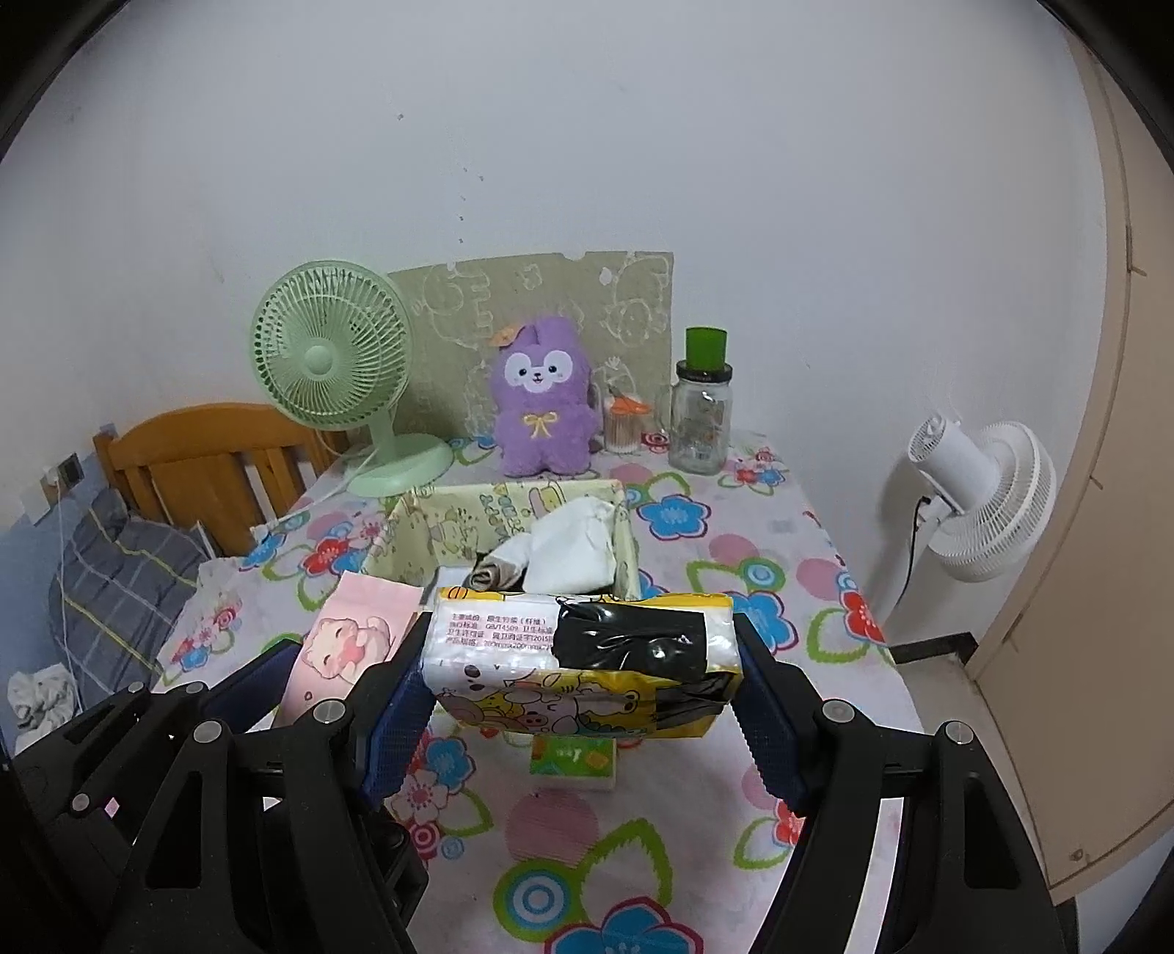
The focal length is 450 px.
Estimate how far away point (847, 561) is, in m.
0.842
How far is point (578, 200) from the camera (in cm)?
53.0
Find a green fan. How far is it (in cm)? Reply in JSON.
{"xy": [332, 336], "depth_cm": 42.2}
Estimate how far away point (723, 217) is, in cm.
52.8
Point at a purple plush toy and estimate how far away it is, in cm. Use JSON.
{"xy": [540, 382], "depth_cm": 57.6}
